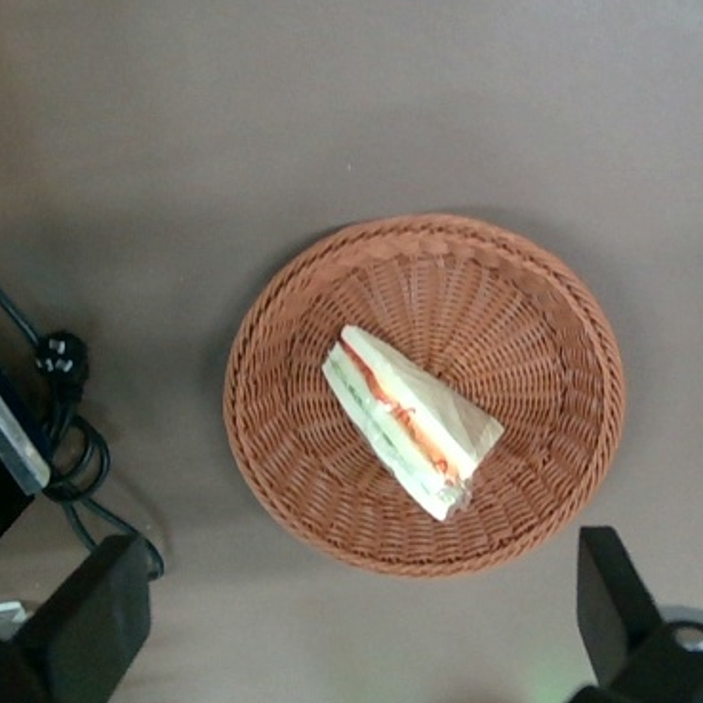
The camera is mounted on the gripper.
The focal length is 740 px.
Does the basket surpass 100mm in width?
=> Yes.
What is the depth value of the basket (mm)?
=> 575mm.
